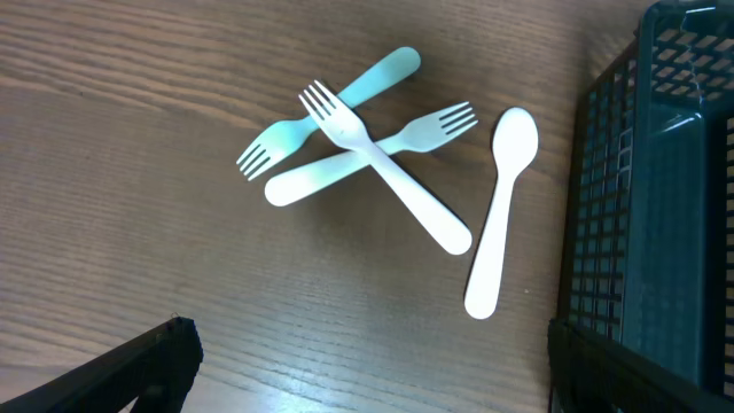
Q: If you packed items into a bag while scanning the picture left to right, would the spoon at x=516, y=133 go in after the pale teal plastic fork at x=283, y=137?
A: yes
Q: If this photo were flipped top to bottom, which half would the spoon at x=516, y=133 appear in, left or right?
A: right
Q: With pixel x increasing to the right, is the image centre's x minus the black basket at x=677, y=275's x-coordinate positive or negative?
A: negative
